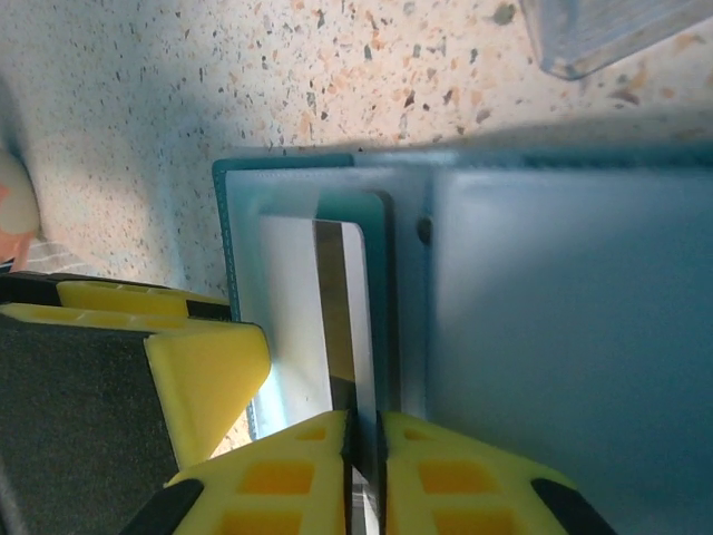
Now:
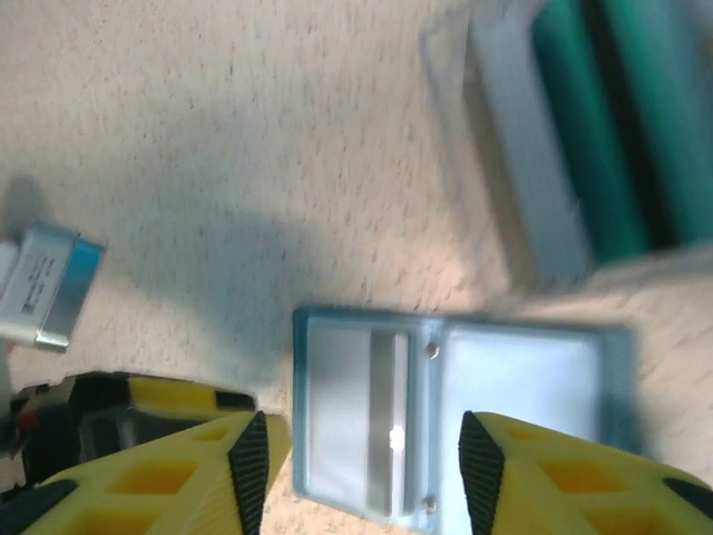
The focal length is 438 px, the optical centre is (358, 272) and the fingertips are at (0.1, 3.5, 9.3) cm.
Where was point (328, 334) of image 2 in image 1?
[257, 220]
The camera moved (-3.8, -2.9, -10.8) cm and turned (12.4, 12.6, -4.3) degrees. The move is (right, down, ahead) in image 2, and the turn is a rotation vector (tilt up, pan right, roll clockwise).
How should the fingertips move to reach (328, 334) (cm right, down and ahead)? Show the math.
Same point in image 1: (257, 220)
Lens distortion: small
Without the rotation = (257, 220) rotated by (-12.4, -12.6, 4.3) degrees = (150, 303)
Shift in x = 150 − 328 = -178 px
Pixels from centre = 150 − 358 = -208 px
Depth = (focal length × move right − pixels from centre × move ahead) / shift = (438 × (-3.8) − (-208) × (-10.8)) / (-178) = (-1664.4 − 2246.4) / (-178) = -3910.8 / (-178) = 22.0 cm
Right of the camera = (x − centre x) × depth / focal length = (328 − 358) × 22.0 / 438 = -1.5 cm
Down from the camera = (y − centre y) × depth / focal length = (334 − 272) × 22.0 / 438 = 3.1 cm
Offset = (right, down, depth) − fingertips = (-1.5, 3.1, 22.0) − (0.1, 3.5, 9.3) = (-1.6, -0.4, 12.7) cm
Is that point where the fingertips would close? no
